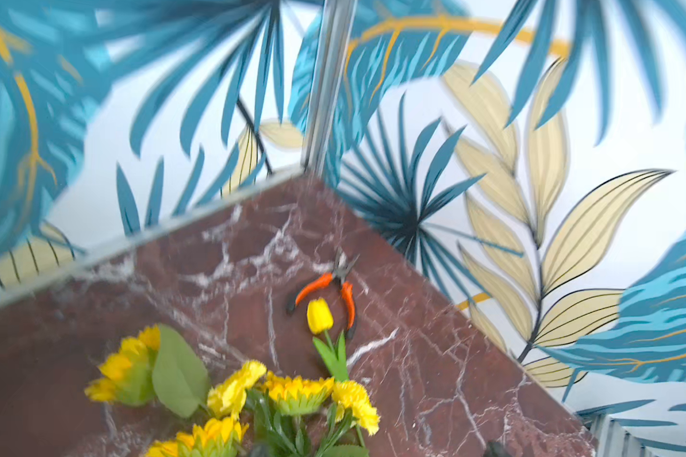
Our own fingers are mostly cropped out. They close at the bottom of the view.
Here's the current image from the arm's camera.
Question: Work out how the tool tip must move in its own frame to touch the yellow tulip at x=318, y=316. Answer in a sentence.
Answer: In the gripper's frame, the offset from the fingertips to the yellow tulip at x=318, y=316 is 8.2 cm to the left, 17.5 cm down and 32.6 cm forward.

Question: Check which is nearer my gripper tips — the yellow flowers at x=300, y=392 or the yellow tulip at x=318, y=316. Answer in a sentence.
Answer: The fingertips lie closer to one of the yellow flowers at x=300, y=392 and the yellow tulip at x=318, y=316: the yellow flowers.

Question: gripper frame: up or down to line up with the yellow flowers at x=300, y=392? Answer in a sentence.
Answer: To aim directly at the yellow flowers at x=300, y=392, the end effector must shift, in its own frame, down.

